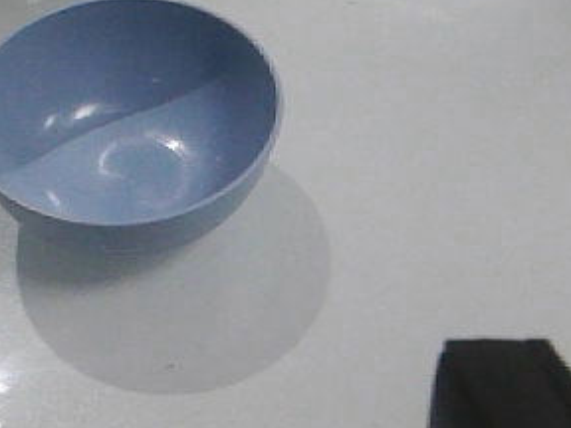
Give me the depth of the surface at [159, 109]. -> 458 mm
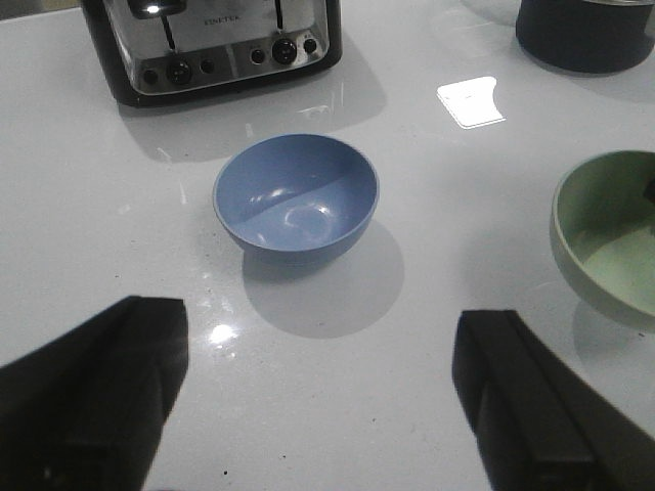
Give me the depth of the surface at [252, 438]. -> 335 mm
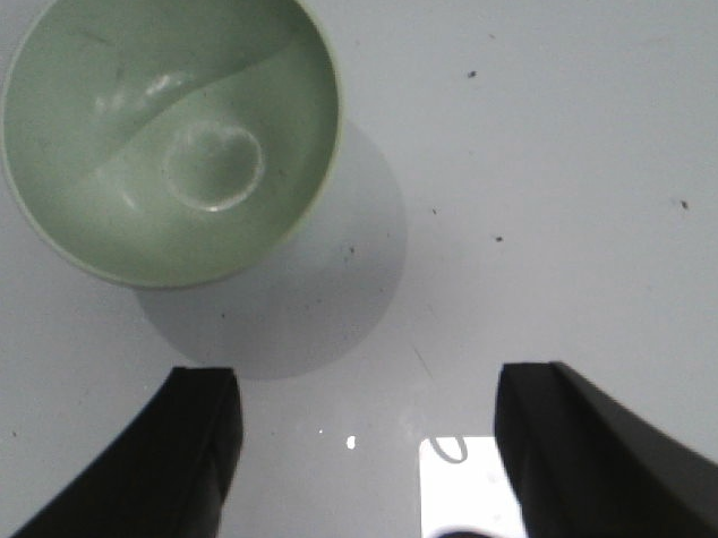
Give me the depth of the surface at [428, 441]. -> 259 mm
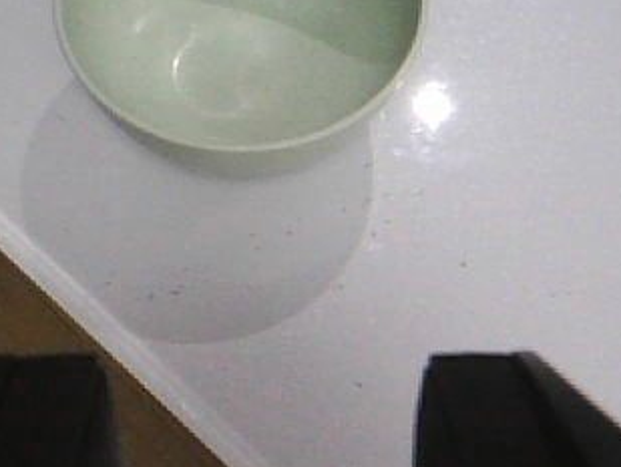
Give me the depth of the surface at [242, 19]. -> 412 mm
